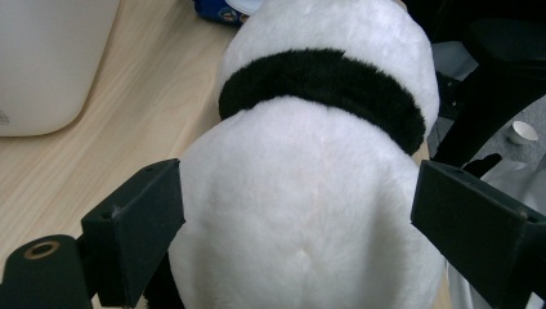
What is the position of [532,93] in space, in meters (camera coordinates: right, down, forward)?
(0.351, -0.083, 0.375)

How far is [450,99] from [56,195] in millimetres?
1587

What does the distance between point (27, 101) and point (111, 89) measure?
3.03 inches

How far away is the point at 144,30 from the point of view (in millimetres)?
304

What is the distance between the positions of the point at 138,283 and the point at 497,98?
48.9cm

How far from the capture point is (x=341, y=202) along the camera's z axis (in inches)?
4.16

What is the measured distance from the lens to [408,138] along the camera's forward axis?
0.480 ft

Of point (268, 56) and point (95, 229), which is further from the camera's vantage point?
point (268, 56)

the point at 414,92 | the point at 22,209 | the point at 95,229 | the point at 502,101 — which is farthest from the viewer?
the point at 502,101

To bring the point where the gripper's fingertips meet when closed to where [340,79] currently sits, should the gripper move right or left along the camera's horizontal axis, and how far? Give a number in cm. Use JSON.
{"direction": "right", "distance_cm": 2.3}

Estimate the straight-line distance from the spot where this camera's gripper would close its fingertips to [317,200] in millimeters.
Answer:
15

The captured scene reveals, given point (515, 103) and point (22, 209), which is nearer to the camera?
point (22, 209)

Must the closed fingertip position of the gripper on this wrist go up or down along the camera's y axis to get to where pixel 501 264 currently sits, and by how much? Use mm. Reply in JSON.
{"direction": "down", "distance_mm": 19}

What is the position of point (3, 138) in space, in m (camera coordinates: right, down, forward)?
(-0.205, -0.013, 0.211)

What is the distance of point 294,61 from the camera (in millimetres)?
143

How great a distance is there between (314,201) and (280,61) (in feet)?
0.260

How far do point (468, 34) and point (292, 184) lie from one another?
39.8 cm

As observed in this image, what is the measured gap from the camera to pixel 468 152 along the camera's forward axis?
19.21 inches

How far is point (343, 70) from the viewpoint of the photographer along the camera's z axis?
0.446 feet

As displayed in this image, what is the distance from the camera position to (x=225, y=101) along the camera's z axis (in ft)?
0.553

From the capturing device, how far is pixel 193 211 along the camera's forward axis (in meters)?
0.116

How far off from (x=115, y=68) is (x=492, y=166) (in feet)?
1.545

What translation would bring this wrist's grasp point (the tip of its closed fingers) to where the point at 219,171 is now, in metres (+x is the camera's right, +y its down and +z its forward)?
(-0.032, 0.000, 0.003)

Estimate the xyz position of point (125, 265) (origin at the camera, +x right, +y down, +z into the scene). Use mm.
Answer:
(-32, 24, 60)

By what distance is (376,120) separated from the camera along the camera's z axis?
13.5 centimetres

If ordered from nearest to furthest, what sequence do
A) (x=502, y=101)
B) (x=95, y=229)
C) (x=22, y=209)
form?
(x=95, y=229) → (x=22, y=209) → (x=502, y=101)

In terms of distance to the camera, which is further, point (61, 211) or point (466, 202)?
point (61, 211)
